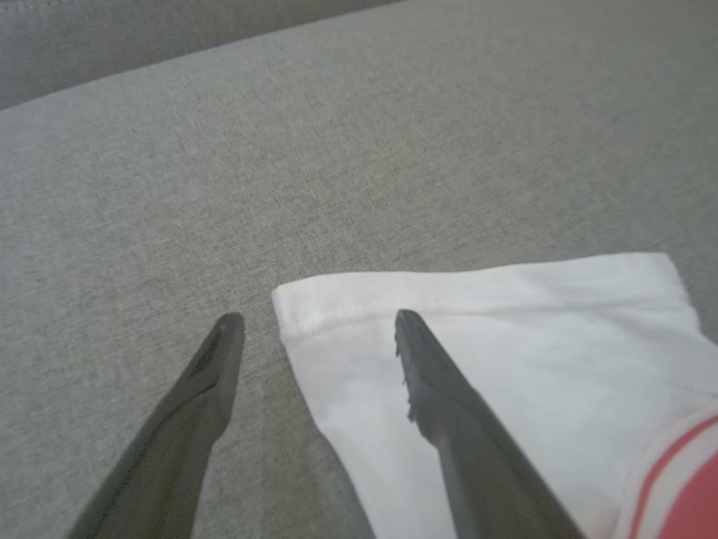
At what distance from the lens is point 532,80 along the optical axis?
0.188m

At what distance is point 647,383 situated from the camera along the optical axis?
13.2 centimetres

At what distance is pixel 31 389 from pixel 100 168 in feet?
0.270

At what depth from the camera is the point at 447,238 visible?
0.480ft

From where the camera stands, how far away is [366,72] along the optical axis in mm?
178

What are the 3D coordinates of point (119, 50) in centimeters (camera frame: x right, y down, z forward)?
(-15.6, -14.4, 23.9)

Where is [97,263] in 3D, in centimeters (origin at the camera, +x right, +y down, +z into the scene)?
(-8.8, -0.2, 12.1)

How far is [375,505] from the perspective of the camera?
107mm

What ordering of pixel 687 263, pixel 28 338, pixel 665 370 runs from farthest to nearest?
1. pixel 687 263
2. pixel 665 370
3. pixel 28 338

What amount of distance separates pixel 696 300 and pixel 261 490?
6.79 inches

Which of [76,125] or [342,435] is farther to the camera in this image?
[76,125]

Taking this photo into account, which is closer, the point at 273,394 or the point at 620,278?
the point at 273,394

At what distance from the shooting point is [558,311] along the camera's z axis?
0.139 meters

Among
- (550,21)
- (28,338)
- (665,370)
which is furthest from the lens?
(550,21)

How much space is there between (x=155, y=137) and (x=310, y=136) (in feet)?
0.203

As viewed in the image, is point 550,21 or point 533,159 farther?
point 550,21

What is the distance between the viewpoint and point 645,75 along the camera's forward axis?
20.3cm

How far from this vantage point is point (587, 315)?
140 mm

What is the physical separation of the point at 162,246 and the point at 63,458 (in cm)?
7.1

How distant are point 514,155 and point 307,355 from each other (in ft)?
0.388

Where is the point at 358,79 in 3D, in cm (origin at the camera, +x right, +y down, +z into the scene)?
(-0.1, -8.4, 17.6)

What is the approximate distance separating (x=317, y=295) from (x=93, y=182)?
9.5cm

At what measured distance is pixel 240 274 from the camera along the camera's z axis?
12.8 cm
